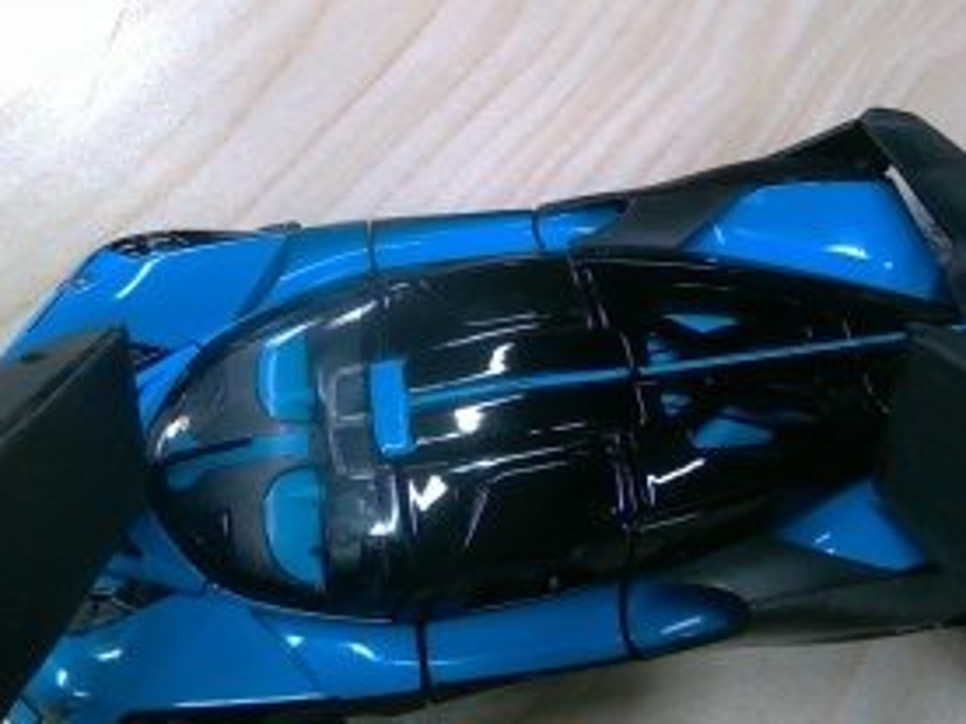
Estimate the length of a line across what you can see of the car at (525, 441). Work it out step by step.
True span ≈ 6.0 cm
Edges: (490, 215), (561, 671)
Span in pixels = √((561 − 490)² + (671 − 215)²) = 461 px
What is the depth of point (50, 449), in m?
0.07
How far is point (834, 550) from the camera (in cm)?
8.9
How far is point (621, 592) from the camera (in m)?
0.09
